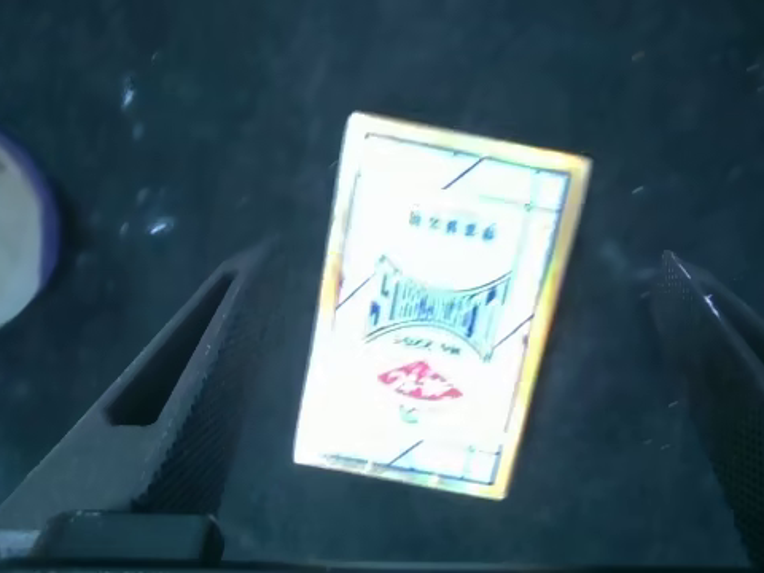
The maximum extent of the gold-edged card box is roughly 9.3 centimetres.
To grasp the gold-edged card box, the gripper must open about 5.9 centimetres.
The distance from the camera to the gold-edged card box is 13.3 centimetres.
